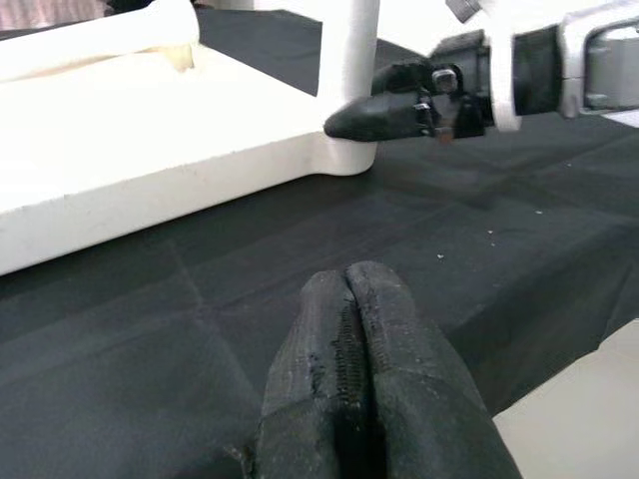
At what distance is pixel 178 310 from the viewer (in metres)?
0.193

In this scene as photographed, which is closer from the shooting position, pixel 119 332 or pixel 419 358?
pixel 419 358

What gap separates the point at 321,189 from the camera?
27.8 cm

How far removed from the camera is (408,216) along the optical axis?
259mm

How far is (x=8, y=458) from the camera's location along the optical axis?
0.140m

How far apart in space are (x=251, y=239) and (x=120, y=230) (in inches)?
2.95

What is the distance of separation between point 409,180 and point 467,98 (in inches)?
3.03

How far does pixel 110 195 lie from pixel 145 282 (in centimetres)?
5.6

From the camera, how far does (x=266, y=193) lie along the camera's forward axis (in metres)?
0.272

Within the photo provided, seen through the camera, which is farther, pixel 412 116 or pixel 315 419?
pixel 412 116

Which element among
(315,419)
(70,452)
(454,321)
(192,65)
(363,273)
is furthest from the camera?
(192,65)

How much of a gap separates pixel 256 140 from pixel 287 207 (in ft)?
0.153

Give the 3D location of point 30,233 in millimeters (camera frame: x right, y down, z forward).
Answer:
(-152, -4, 208)

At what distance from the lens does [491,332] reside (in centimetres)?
20.9

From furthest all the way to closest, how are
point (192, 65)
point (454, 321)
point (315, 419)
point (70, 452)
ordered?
point (192, 65) > point (454, 321) > point (70, 452) > point (315, 419)

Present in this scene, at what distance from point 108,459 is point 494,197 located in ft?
0.853

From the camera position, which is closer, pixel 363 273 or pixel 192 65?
pixel 363 273

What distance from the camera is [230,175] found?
9.91 inches

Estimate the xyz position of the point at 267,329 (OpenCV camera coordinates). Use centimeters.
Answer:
(-2.6, 4.1, 18.5)

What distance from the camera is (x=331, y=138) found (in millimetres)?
267

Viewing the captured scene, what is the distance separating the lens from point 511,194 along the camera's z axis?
0.929 ft

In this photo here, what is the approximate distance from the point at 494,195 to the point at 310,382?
0.257 m

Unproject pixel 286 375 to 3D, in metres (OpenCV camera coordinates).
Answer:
(-0.006, 0.022, 0.065)
